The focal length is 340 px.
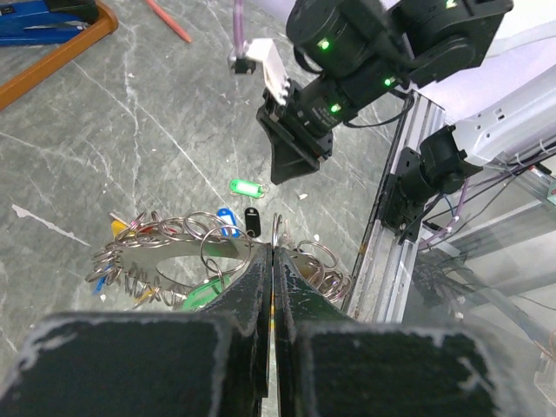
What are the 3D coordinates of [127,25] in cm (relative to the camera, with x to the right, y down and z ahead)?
(-25.4, -31.3, 56.9)

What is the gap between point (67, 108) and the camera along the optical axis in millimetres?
470

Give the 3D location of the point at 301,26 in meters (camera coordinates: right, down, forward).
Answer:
(0.021, -0.158, 0.290)

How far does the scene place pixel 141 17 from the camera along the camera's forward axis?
23.15 inches

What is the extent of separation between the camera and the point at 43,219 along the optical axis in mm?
401

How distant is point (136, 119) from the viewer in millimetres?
502

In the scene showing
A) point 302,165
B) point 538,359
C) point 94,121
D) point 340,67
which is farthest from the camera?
point 538,359

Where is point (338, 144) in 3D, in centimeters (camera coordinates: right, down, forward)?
(11.2, -12.1, 62.5)

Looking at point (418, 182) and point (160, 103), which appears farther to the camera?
point (418, 182)

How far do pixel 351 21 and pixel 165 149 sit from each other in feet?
1.052

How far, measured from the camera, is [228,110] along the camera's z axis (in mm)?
569

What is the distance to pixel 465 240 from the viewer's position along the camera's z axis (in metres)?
1.022

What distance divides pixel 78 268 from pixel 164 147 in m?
0.203

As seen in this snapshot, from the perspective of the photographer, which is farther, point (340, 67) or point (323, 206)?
point (323, 206)

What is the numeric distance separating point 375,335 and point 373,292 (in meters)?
0.518

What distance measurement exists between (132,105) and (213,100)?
0.128m

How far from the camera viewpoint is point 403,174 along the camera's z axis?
0.626 m

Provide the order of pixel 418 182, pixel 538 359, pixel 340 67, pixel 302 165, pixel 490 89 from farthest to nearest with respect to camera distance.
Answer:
pixel 490 89
pixel 538 359
pixel 418 182
pixel 302 165
pixel 340 67

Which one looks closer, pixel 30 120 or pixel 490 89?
pixel 30 120

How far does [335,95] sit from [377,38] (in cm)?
7.3

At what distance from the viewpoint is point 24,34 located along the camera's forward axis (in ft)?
1.569

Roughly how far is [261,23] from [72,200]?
0.515 m

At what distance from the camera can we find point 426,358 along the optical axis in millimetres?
32
